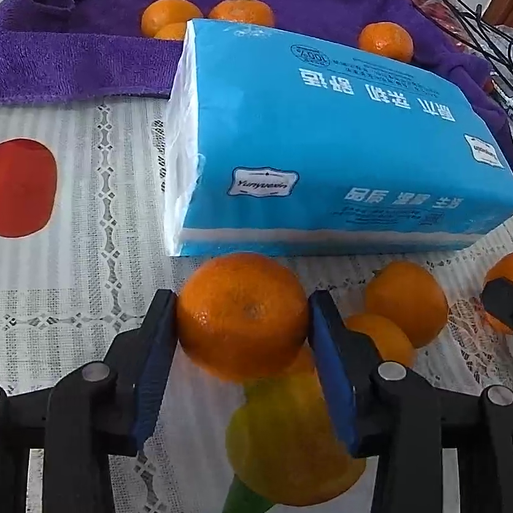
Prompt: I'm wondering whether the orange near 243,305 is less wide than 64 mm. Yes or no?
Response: yes

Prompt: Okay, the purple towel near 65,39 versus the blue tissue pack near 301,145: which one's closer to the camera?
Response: Closer: the blue tissue pack

